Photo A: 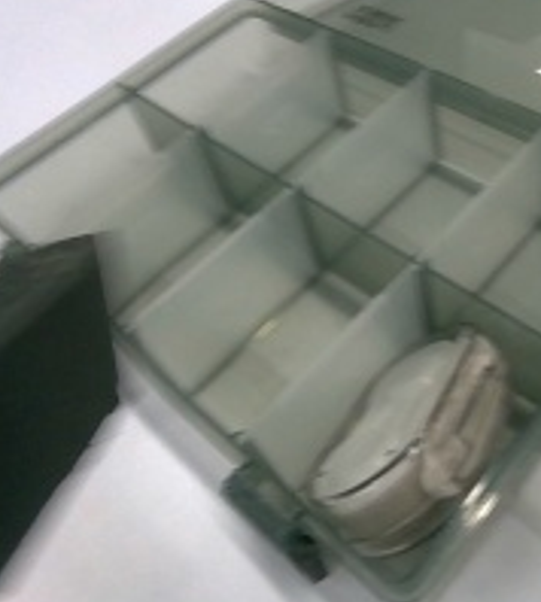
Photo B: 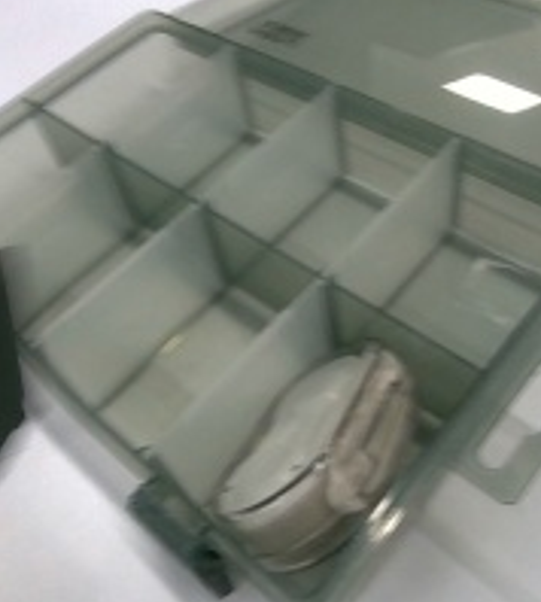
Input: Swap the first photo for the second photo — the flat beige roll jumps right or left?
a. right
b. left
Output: b
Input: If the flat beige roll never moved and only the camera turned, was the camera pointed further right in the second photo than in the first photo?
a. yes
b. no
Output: a
